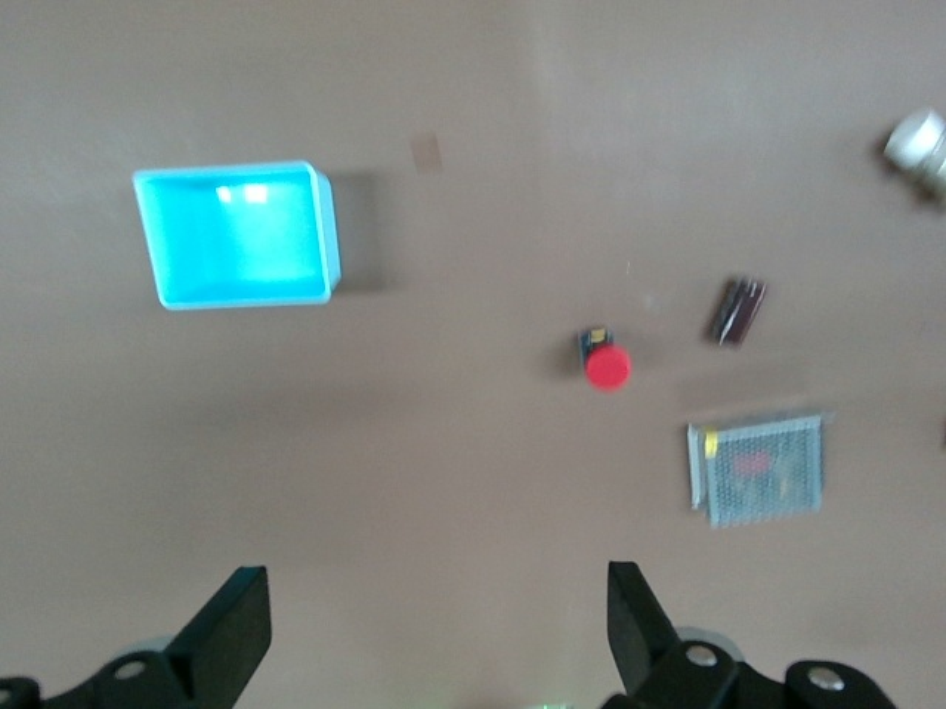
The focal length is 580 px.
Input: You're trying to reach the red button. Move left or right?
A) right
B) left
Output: A
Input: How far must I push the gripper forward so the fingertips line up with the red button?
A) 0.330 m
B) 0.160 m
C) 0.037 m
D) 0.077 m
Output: A
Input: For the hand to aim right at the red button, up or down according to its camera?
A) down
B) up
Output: B
